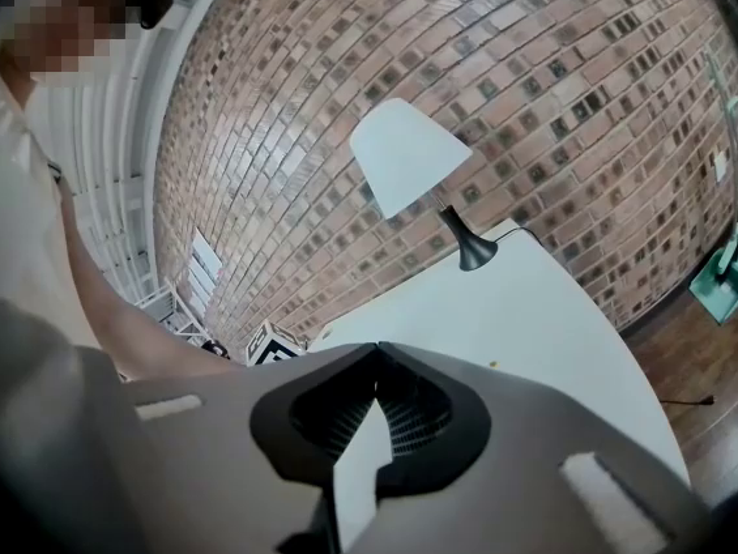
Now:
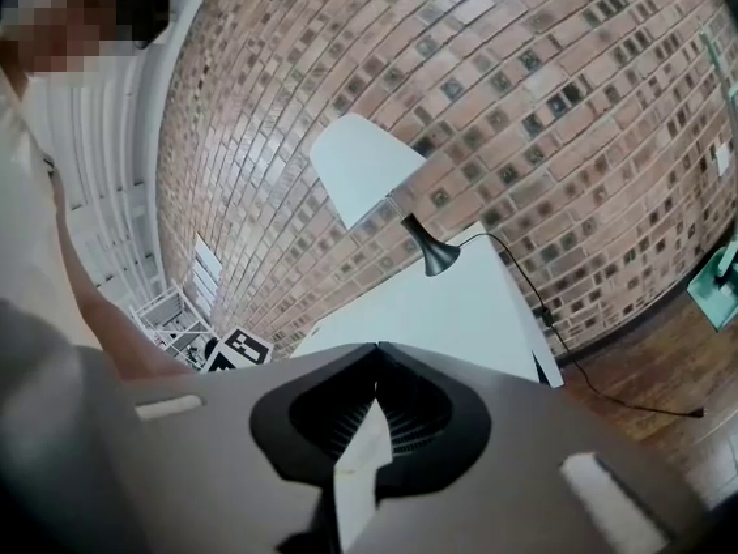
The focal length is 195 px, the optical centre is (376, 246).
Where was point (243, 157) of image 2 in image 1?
[257, 146]
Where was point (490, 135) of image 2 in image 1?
[522, 134]
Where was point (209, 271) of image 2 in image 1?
[207, 269]
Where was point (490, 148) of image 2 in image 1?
[521, 147]
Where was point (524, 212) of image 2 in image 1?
[550, 210]
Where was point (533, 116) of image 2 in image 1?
[560, 120]
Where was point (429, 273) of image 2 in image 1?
[465, 268]
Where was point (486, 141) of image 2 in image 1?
[518, 141]
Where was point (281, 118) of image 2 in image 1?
[305, 105]
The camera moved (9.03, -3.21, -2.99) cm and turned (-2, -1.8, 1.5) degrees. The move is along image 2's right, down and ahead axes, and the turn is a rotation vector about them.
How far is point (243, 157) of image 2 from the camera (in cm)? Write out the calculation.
Match in image 1: (257, 146)
Lens distortion: too large to triangulate
Depth by eye ≈ 63.5 cm
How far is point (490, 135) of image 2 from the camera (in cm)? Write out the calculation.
Match in image 1: (522, 134)
Lens distortion: too large to triangulate
Depth by eye ≈ 37.8 cm
